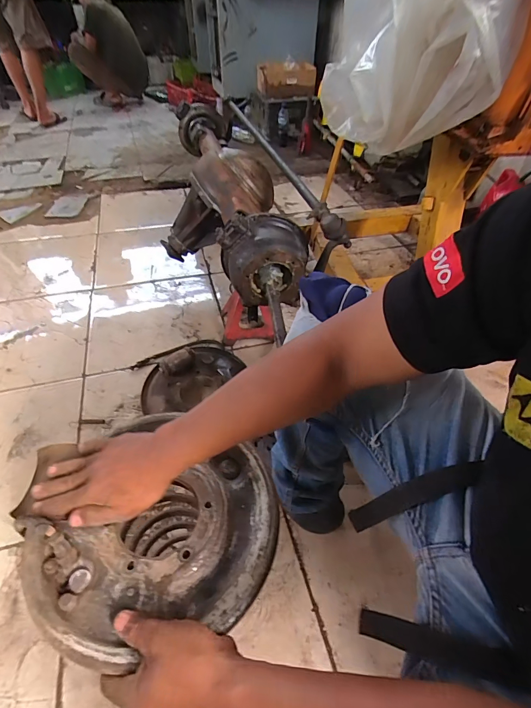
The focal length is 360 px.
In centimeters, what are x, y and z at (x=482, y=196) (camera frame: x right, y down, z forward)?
(78.5, -57.2, 129.2)

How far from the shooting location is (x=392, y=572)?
0.648 m

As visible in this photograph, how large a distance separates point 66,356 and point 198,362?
39.7 cm

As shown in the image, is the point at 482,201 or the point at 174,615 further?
the point at 482,201

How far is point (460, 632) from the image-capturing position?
12.66 inches

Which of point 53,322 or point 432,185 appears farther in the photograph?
point 53,322

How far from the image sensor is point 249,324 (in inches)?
43.71

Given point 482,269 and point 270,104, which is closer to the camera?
point 482,269

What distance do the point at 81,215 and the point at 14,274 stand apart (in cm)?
48.4

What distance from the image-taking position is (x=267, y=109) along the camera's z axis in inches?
83.14

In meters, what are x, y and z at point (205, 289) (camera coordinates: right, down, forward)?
(-0.209, -0.226, 1.251)

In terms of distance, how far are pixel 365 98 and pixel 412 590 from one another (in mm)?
893

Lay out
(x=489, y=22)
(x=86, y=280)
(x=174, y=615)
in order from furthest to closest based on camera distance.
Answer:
(x=86, y=280) → (x=489, y=22) → (x=174, y=615)

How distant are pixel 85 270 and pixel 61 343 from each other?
38.9cm

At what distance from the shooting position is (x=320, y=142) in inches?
81.04

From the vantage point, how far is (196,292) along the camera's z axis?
1237 millimetres

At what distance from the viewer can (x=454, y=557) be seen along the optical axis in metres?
0.355

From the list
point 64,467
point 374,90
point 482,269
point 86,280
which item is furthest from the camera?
point 86,280

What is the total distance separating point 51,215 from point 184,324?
941 millimetres

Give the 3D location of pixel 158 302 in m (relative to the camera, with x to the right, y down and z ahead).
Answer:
(-0.352, -0.168, 1.168)

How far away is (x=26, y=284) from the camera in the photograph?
1216mm

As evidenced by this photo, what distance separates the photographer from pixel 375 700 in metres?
0.254

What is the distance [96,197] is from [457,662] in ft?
6.440
